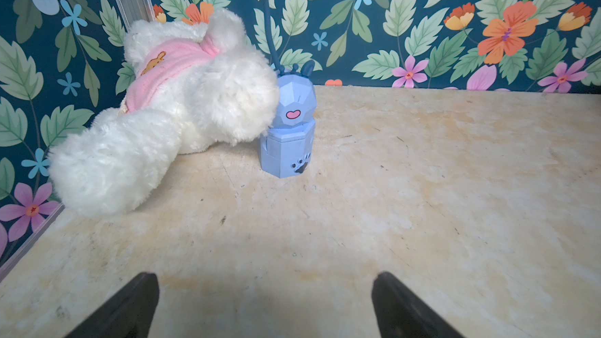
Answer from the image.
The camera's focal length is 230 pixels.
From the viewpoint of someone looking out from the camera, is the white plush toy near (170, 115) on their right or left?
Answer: Left
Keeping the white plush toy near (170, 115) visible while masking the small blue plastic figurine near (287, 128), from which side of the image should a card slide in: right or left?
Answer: Right
